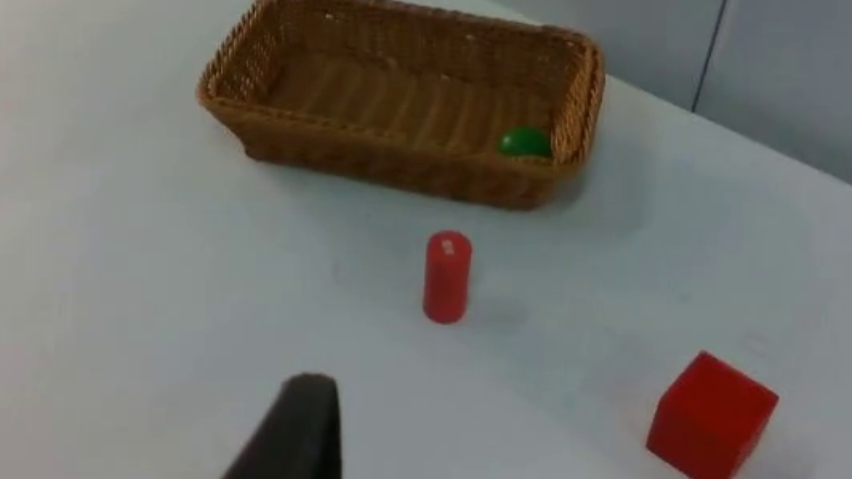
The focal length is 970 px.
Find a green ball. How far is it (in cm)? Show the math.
Pixel: (524, 141)
Edges: (502, 140), (550, 143)
Apparent span = √((550 − 502)² + (143 − 140)²) = 48 px
Physical span ≈ 3.5 cm
Depth = focal length × physical span ÷ apparent span = 970 × 3.5 ÷ 48 = 70.7 cm
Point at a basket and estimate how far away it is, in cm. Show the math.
Pixel: (378, 90)
Edges: (212, 61), (595, 129)
Apparent span = √((595 − 212)² + (129 − 61)²) = 389 px
Physical span ≈ 30.1 cm
Depth = focal length × physical span ÷ apparent span = 970 × 30.1 ÷ 389 = 75.1 cm
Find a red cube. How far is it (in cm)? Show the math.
Pixel: (713, 414)
Edges: (678, 467), (741, 373)
Apparent span = √((741 − 678)² + (467 − 373)²) = 113 px
Physical span ≈ 6.5 cm
Depth = focal length × physical span ÷ apparent span = 970 × 6.5 ÷ 113 = 55.8 cm
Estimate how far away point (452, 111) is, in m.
0.815
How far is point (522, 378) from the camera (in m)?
0.616
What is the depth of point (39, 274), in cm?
67.8
